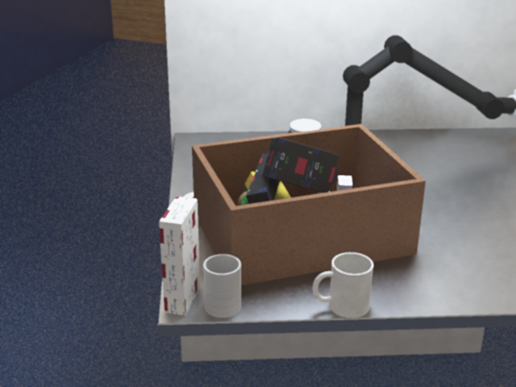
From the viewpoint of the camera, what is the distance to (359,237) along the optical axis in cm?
157.9

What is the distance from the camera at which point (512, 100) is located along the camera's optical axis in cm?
207.2

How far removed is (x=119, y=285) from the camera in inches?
115.82

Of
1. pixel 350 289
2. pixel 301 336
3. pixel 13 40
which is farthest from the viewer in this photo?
pixel 13 40

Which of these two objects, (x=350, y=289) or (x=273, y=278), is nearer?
(x=350, y=289)

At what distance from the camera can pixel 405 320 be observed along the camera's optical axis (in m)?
1.458

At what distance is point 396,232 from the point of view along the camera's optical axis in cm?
160.3

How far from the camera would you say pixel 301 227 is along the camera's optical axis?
1524 mm

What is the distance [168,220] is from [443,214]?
0.714 metres

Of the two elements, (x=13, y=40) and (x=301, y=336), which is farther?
(x=13, y=40)

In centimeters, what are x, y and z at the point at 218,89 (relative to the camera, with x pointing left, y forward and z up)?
(10.7, 213.8, 28.1)

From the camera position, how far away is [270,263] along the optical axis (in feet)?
5.049

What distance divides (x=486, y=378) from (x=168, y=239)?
4.953 feet

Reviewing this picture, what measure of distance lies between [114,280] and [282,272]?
1.541m

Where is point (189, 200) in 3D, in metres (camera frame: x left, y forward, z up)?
(0.123, 1.438, -0.012)

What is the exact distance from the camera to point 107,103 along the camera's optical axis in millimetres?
4554

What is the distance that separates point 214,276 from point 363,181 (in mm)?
553
